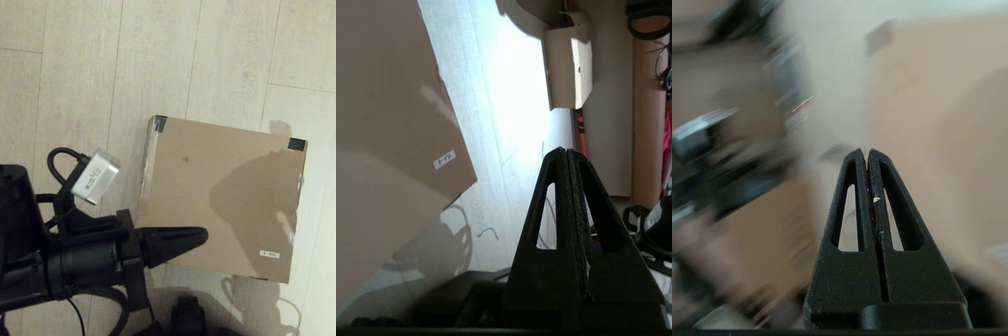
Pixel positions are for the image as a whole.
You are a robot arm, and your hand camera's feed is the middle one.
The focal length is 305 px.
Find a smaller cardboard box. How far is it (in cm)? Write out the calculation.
Pixel: (569, 64)
Edges: (565, 27), (572, 109)
Apparent span = sqrt((572 - 565)^2 + (109 - 27)^2) = 82 px
Real span ≈ 28.4 cm
Distance = focal length * real span / apparent span = 305 * 28.4 / 82 = 105.6 cm
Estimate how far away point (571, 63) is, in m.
1.048
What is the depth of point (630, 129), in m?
1.405
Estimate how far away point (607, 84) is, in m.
1.330
